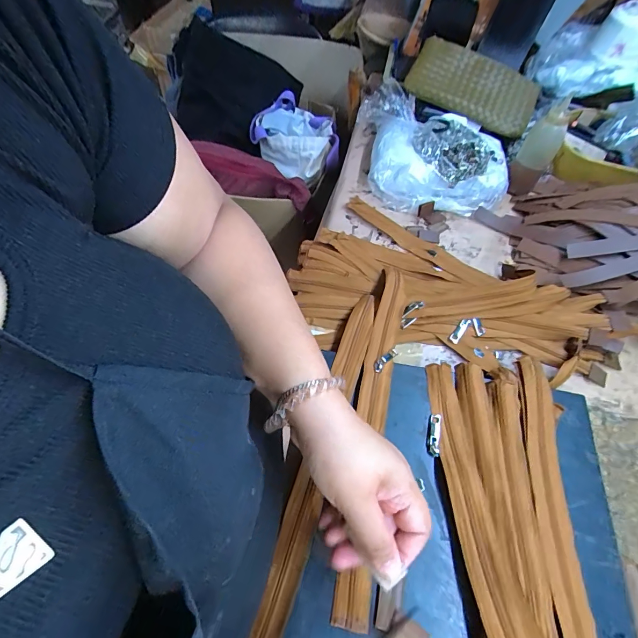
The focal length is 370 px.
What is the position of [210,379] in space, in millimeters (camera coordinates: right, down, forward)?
(-60, 33, 203)

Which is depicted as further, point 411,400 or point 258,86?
point 258,86

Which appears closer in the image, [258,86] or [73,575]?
[73,575]

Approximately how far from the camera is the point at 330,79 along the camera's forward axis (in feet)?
2.816

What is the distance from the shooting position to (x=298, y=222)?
70.2cm

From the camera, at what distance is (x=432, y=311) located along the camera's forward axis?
46.0 cm

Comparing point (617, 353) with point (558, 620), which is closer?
point (558, 620)

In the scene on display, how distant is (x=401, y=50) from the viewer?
724 mm

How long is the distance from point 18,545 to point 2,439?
4.0cm

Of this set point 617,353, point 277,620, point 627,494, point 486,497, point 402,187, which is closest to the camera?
point 277,620

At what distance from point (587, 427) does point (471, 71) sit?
0.551m

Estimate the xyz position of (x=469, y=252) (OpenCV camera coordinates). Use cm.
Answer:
(21.6, -9.6, 53.4)

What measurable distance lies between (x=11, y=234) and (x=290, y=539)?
294 mm

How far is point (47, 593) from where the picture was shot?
0.467 ft

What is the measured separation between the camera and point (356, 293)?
1.545ft

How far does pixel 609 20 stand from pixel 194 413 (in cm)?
81.9

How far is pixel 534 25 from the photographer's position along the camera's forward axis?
0.588 meters

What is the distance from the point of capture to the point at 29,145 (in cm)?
15.4

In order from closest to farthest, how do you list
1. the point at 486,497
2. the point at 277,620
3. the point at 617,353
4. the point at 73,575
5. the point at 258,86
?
1. the point at 73,575
2. the point at 277,620
3. the point at 486,497
4. the point at 617,353
5. the point at 258,86

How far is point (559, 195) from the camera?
0.555 meters

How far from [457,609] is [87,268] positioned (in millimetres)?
367

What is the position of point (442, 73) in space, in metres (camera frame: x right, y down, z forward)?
(0.203, -0.404, 0.611)

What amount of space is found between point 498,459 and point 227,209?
13.65 inches
